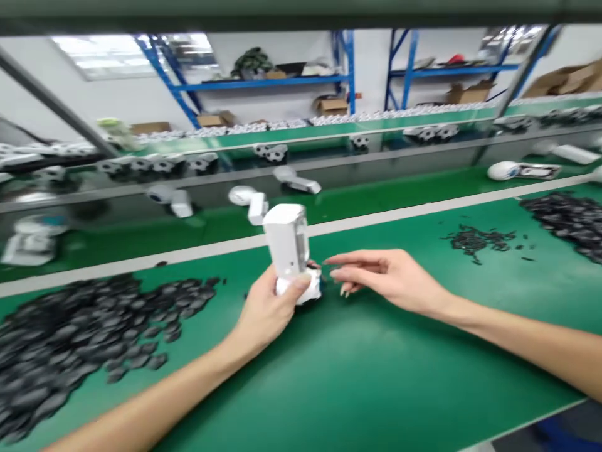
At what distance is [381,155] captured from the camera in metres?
0.808

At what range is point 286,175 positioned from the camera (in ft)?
1.815

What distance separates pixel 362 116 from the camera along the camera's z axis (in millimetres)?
2049

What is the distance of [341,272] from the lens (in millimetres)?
220

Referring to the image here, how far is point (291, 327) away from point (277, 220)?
20.8cm

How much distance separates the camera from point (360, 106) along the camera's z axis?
2.416 m

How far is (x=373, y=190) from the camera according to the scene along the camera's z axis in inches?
20.06

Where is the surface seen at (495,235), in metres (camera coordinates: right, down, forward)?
(0.361, 0.026, 0.299)

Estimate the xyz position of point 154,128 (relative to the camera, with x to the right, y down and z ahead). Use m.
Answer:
(-1.524, -1.384, 2.437)

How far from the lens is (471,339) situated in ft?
0.622

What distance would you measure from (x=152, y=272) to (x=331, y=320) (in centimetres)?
33.2

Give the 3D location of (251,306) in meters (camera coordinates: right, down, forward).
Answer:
(-0.052, 0.117, 0.235)

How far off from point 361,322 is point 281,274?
0.142 meters

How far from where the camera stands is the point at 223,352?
0.704 feet

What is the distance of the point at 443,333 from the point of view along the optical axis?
0.672 ft
